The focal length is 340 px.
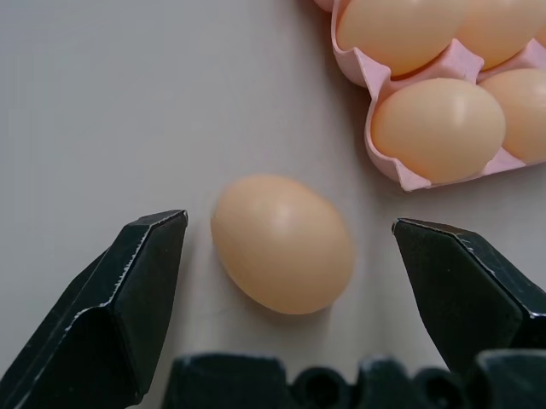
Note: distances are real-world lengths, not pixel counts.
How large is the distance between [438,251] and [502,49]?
0.385 feet

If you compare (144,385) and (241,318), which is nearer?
(144,385)

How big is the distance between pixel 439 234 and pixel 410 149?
0.171 feet

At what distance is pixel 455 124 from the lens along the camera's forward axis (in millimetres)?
115

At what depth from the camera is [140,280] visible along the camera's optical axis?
65 mm

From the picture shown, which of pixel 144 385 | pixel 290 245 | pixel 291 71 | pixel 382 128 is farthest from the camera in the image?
pixel 291 71

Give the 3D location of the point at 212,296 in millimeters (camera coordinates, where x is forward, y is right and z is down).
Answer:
(111, -19, 31)

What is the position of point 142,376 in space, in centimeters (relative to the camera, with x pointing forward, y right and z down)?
(6.4, -2.4, 3.3)

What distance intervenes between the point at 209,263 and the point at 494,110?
0.11 meters

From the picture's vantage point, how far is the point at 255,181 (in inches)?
4.16

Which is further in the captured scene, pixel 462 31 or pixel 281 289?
pixel 462 31

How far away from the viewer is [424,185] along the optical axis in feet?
0.40

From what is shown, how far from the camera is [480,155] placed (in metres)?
0.12

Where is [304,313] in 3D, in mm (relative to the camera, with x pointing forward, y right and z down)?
(100, 11, 33)

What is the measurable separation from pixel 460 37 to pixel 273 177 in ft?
0.35

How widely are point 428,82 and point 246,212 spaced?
3.33 inches

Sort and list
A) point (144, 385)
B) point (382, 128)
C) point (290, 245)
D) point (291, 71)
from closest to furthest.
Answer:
point (144, 385)
point (290, 245)
point (382, 128)
point (291, 71)

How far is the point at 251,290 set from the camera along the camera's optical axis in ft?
0.33

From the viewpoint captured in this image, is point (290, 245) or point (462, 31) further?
point (462, 31)

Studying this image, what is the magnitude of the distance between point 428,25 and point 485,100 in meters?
0.04

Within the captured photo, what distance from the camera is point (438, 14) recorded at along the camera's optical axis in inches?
4.97

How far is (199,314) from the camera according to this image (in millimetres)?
108

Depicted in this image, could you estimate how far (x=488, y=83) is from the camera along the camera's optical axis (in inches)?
5.45
